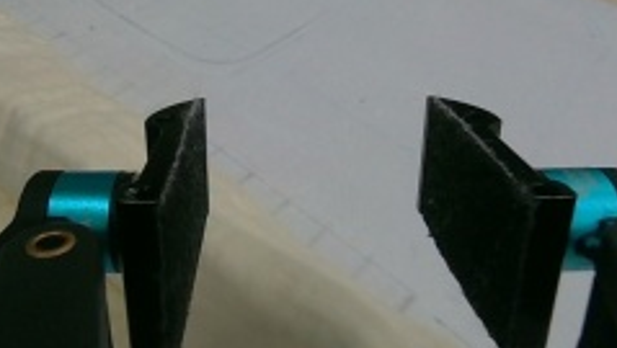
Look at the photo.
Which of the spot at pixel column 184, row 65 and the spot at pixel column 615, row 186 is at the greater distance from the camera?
The spot at pixel column 184, row 65

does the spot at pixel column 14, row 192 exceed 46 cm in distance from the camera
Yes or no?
No

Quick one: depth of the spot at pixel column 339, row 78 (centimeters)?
28.0 cm

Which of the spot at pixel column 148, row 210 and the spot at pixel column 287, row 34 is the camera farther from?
The spot at pixel column 287, row 34

